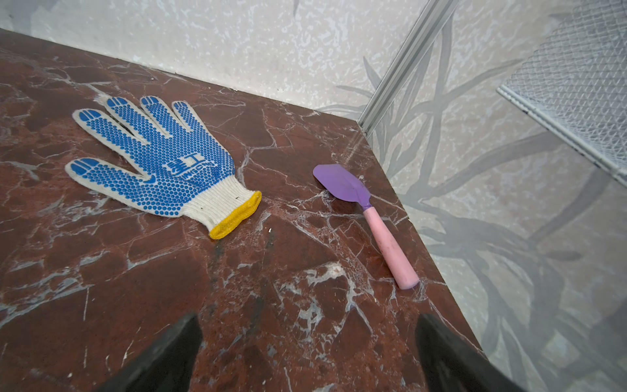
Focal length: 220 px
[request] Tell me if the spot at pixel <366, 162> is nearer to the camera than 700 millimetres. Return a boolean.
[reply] True
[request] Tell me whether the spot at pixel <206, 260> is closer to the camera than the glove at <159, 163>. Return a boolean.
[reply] True
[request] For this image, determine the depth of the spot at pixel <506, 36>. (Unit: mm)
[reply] 320 millimetres
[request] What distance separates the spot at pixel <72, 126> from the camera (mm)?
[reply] 236 millimetres
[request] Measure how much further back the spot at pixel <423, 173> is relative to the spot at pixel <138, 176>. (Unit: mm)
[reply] 202 millimetres
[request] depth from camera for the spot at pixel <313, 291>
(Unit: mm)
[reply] 231 millimetres
